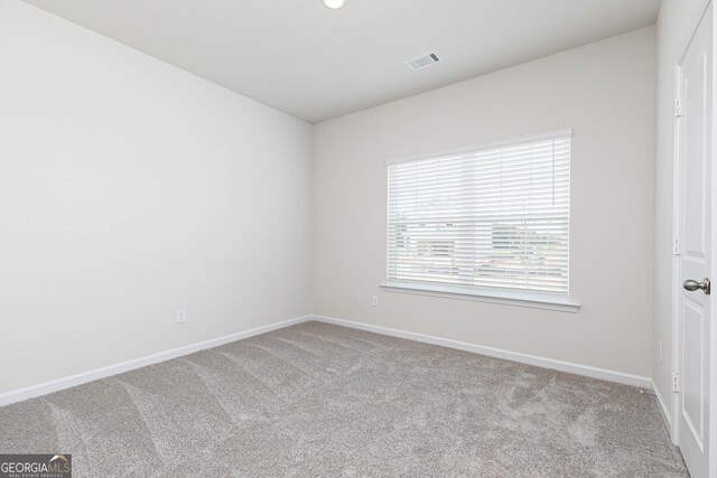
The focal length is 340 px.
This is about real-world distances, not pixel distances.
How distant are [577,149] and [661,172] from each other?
0.67m

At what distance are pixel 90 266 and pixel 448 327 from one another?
3.32m

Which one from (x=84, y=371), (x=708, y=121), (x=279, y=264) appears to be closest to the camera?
(x=708, y=121)

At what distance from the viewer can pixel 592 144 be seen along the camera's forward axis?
2814 mm

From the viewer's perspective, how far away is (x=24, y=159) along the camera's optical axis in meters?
2.39

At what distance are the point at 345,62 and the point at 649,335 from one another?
11.2 feet

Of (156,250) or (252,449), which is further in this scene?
(156,250)

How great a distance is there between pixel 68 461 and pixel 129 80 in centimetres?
285

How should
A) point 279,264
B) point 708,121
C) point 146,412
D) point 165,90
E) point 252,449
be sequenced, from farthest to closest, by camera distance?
point 279,264 > point 165,90 > point 146,412 > point 252,449 > point 708,121

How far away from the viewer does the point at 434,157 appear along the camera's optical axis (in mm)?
3738

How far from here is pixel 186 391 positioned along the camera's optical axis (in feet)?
8.38

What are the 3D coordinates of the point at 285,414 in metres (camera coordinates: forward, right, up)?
(2.21, -0.48, -1.15)

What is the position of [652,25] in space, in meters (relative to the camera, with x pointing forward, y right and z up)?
(2.58, 2.24, 1.63)

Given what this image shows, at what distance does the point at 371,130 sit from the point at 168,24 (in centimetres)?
232

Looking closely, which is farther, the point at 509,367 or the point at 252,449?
the point at 509,367

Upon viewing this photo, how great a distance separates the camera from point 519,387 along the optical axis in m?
2.60

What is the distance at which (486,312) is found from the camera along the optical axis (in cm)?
335

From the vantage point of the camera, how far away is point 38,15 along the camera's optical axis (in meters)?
2.44

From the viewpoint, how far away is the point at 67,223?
2.59m

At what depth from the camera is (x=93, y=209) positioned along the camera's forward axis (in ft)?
8.96

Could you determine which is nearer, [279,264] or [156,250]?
[156,250]

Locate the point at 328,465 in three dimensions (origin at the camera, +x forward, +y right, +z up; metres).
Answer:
(1.71, -0.15, -1.15)

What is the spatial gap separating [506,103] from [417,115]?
3.19ft
